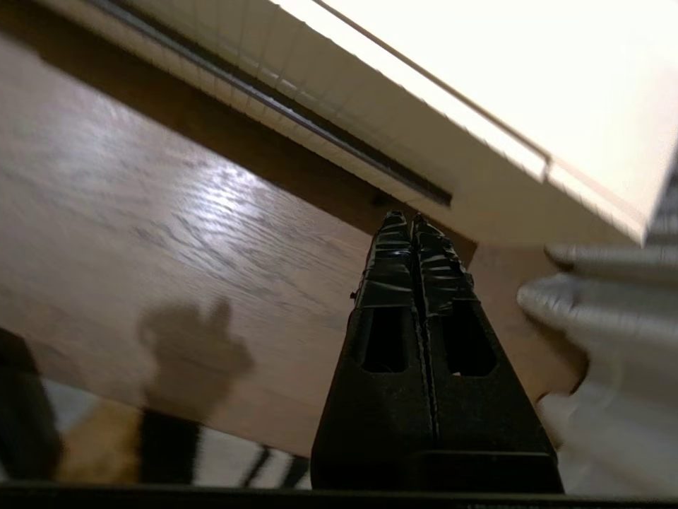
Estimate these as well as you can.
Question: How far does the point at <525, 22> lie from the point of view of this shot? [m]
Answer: The range from the camera to the point at <525, 22> is 0.405 m.

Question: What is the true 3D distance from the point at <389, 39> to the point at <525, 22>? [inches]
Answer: In the real scene, the point at <389, 39> and the point at <525, 22> are separated by 5.6 in, point to point.

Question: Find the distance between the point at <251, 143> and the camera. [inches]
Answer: From the lens, the point at <251, 143> is about 29.4 in away.

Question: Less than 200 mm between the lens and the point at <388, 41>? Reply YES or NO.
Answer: NO

